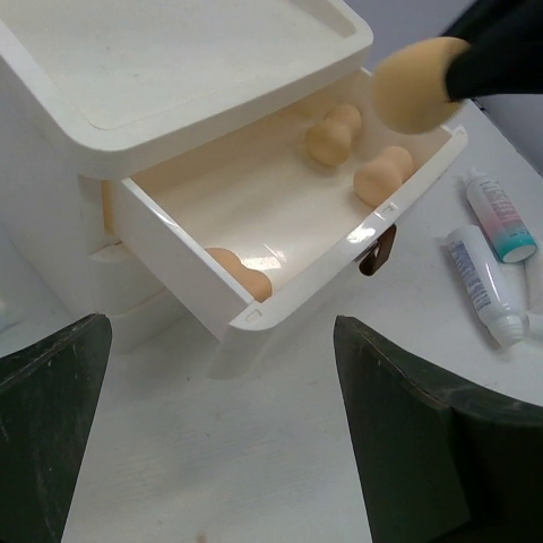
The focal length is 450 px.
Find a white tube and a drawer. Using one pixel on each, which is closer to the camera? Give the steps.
White tube: pixel (497, 306), depth ~ 50.4 cm
Drawer: pixel (248, 192), depth ~ 35.0 cm
Comparison: 35.0 < 50.4
Closer to the camera: drawer
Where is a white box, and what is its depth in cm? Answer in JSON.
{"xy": [139, 127], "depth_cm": 24.1}
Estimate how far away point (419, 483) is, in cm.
8.0
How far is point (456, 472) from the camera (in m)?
0.07
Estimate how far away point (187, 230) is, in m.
0.32
